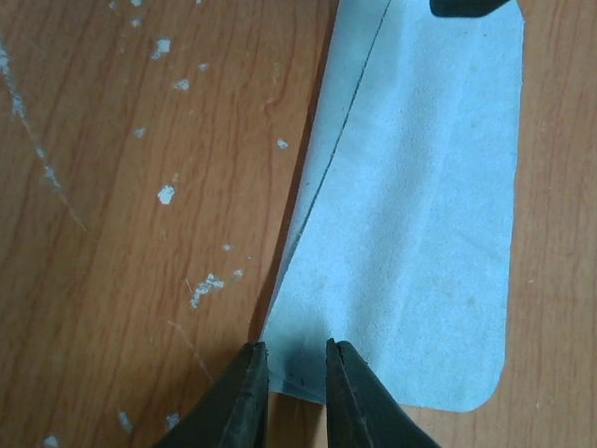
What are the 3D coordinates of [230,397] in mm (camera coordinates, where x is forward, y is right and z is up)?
(67, -12, -30)

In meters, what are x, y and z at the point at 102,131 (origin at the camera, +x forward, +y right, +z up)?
(0.099, -0.051, 0.024)

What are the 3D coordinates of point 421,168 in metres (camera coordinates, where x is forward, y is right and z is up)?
(0.114, 0.036, 0.016)

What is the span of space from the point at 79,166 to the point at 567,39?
0.158 meters

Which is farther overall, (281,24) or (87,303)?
(281,24)

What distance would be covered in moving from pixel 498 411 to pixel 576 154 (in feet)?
0.275

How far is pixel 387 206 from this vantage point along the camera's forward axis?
0.109 metres

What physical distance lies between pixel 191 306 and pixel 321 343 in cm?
3.4

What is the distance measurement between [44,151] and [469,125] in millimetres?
118

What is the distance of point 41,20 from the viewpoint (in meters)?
0.100

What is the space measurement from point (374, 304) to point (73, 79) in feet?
0.322

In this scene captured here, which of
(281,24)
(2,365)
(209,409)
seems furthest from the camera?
(281,24)

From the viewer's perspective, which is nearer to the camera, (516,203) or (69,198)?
(69,198)

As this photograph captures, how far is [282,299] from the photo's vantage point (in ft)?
0.327

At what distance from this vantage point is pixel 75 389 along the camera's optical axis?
0.295 ft

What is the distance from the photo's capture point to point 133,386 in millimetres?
92

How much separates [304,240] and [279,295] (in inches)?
0.61

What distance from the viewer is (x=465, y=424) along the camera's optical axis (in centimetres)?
10.6

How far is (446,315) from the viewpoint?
10.9 cm

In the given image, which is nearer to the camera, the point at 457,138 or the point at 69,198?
the point at 69,198

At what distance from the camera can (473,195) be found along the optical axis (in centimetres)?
11.6

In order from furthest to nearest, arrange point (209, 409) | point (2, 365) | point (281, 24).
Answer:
point (281, 24), point (2, 365), point (209, 409)

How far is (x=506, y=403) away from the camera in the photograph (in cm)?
11.0
